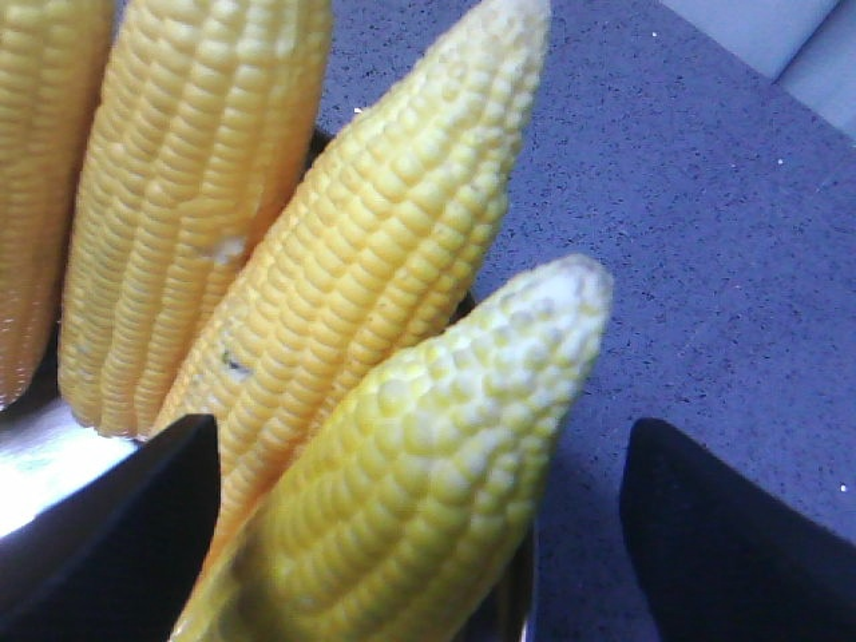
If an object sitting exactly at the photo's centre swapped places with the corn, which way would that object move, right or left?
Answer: left
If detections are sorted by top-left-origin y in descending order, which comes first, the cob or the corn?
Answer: the cob
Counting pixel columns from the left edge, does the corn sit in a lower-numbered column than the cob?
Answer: yes
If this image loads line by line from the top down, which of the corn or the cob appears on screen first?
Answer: the corn
